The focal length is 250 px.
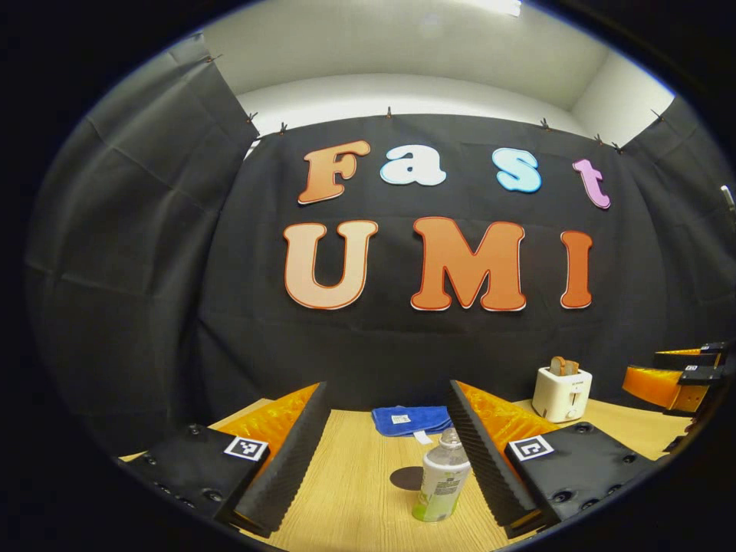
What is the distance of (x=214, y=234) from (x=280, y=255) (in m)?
0.308

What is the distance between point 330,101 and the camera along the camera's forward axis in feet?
3.482

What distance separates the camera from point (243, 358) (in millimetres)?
672

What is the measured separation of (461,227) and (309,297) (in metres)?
0.498

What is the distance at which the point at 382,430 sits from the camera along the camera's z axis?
1.615 feet

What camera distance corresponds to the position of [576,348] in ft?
1.747

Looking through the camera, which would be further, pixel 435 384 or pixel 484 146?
pixel 484 146

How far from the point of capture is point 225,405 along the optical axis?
2.000 feet

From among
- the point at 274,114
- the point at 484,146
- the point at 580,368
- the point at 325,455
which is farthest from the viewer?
the point at 274,114

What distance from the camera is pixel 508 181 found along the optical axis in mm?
669

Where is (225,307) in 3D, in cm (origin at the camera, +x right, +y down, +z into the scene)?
(-47.1, 11.2, 69.2)

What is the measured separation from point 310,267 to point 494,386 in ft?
2.256

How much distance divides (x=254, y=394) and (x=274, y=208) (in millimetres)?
746

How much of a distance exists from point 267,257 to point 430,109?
3.565 feet

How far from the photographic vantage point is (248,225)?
0.791 meters

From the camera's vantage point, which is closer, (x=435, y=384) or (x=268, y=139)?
(x=435, y=384)

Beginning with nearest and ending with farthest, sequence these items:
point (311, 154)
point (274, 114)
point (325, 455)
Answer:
point (325, 455)
point (311, 154)
point (274, 114)

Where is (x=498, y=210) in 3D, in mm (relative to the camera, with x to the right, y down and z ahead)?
(399, -233, 646)

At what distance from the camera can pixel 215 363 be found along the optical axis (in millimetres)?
638

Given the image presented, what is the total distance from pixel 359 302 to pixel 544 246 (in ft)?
1.941

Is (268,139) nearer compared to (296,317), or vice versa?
(296,317)

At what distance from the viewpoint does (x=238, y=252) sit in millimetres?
754

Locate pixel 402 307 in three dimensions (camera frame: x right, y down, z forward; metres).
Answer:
(0.092, 0.094, 0.632)
